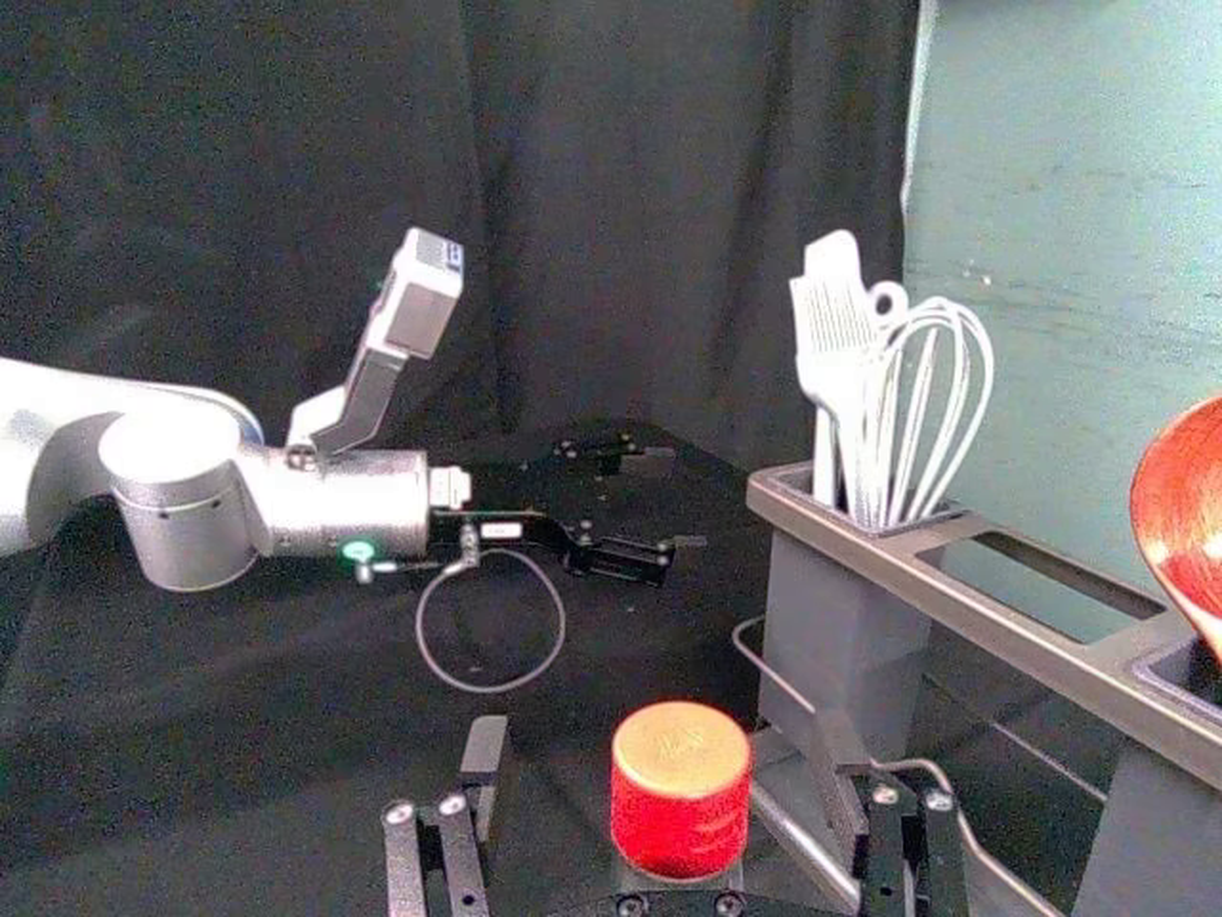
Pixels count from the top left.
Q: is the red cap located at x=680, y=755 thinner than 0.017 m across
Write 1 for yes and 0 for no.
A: 0
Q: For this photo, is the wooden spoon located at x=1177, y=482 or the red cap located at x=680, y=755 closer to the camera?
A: red cap
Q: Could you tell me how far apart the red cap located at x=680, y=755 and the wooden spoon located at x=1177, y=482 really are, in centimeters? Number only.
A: 16
